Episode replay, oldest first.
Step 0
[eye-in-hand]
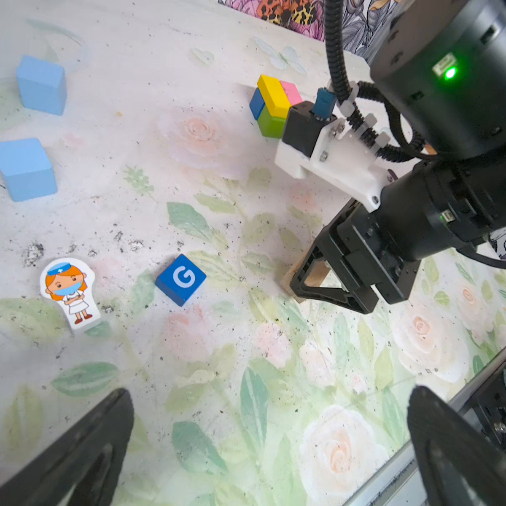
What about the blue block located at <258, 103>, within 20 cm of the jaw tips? nope
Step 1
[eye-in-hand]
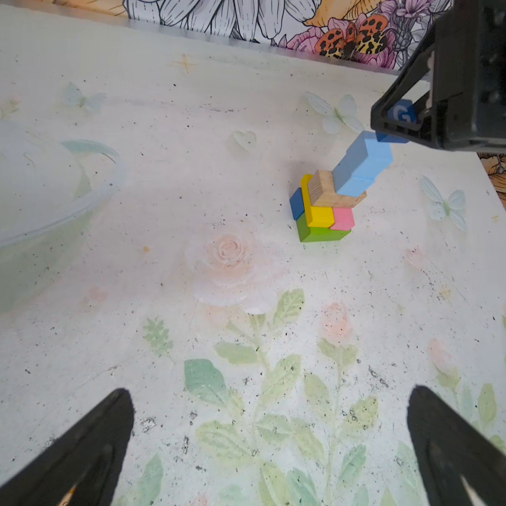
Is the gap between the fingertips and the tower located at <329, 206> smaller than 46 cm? yep
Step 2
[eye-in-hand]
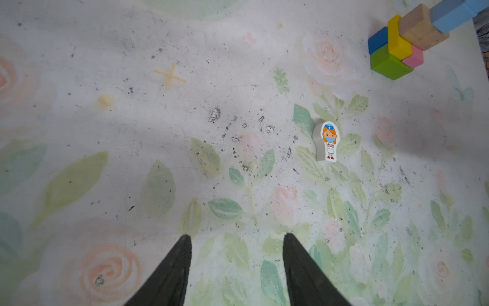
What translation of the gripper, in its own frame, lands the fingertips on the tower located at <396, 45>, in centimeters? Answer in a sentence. Getting the fingertips onto the tower located at <396, 45> requires moving 24.7 cm right, 10.1 cm up and 23.7 cm forward.
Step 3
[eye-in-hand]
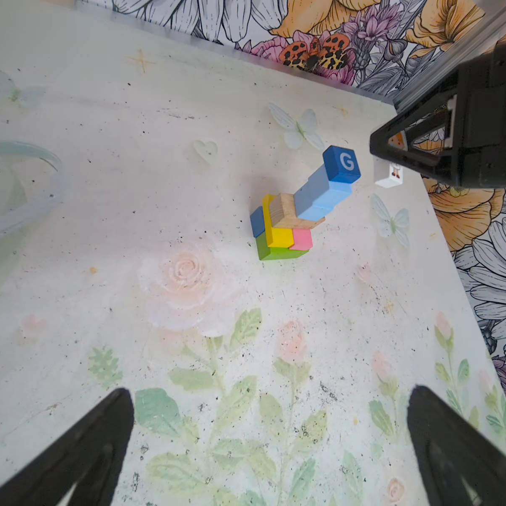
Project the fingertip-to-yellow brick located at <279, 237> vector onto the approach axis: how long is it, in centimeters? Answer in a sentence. The forward offset of the yellow brick located at <279, 237> from the gripper's fingertips along the approach axis is 24.5 cm.
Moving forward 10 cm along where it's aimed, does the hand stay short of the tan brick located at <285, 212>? yep
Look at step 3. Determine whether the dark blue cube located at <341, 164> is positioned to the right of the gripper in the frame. yep
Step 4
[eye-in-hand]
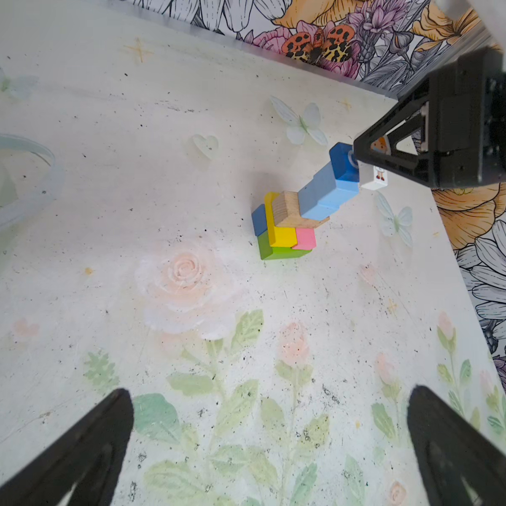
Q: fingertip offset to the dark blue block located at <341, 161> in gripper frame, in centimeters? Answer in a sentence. I can touch the dark blue block located at <341, 161> with my fingertips by moving 6.6 cm right, 3.5 cm up and 19.9 cm forward.
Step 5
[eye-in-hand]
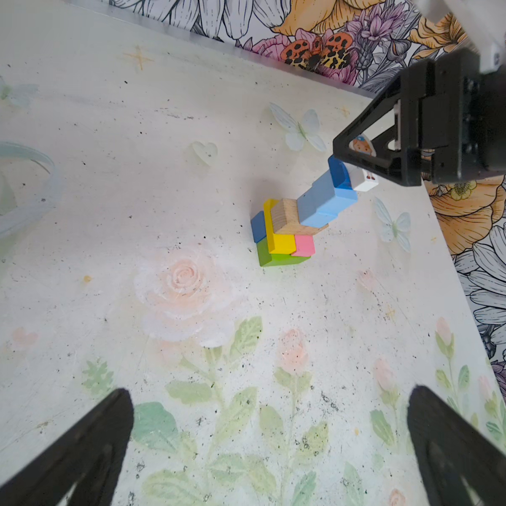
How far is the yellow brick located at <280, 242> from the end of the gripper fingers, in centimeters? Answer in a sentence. The distance from the fingertips to the yellow brick located at <280, 242> is 24.0 cm.
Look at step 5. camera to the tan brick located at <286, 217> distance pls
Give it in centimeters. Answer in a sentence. Relative to the camera, the tan brick located at <286, 217> sits at a depth of 30.5 cm.
